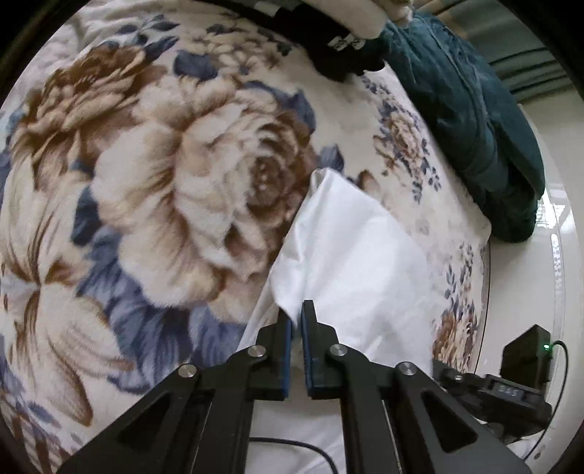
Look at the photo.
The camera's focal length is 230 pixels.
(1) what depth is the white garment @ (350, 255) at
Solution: ~15.8 centimeters
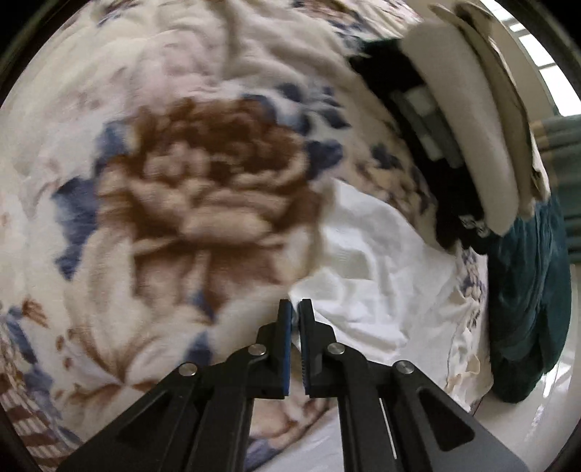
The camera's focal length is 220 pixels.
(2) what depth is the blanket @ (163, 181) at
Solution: ~9.7 centimeters
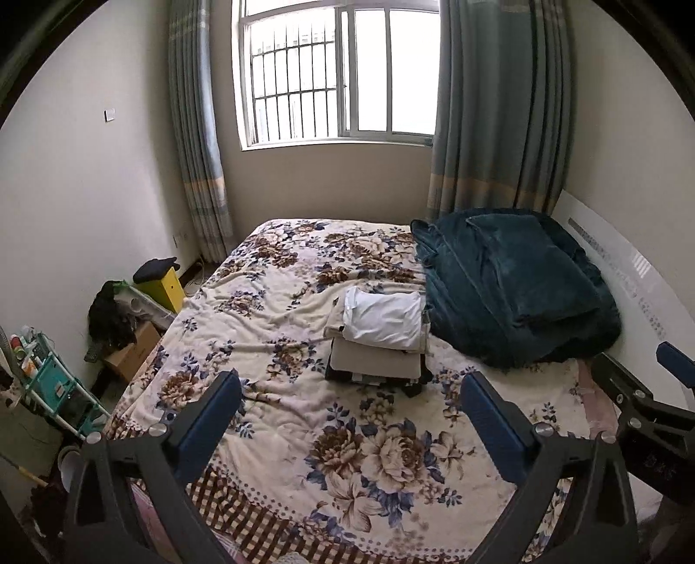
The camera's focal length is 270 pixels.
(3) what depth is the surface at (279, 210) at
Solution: ~196.6 centimeters
